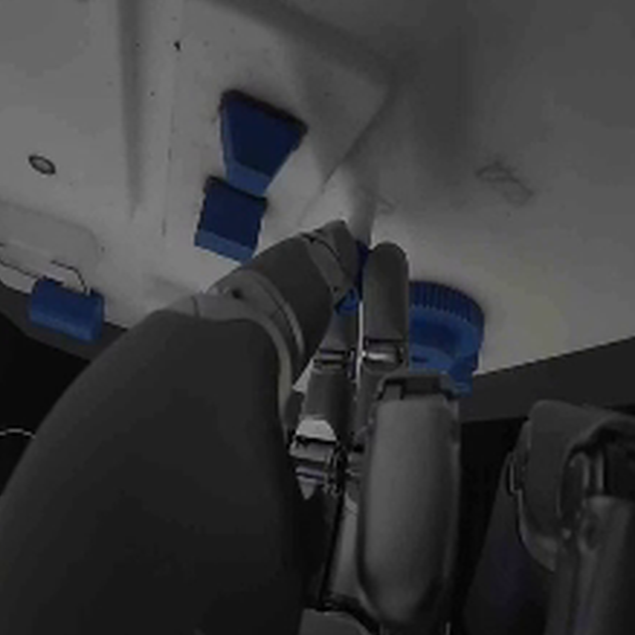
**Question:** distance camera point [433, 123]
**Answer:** about 107 mm

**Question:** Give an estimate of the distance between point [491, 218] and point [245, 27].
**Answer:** about 95 mm

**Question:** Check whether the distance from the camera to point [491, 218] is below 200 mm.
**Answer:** yes

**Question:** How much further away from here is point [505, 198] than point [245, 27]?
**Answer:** about 41 mm

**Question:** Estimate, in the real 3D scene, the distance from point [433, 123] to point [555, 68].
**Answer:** about 36 mm

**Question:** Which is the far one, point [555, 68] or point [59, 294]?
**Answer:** point [59, 294]

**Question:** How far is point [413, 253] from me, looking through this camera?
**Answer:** about 161 mm

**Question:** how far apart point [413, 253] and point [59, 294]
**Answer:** about 271 mm

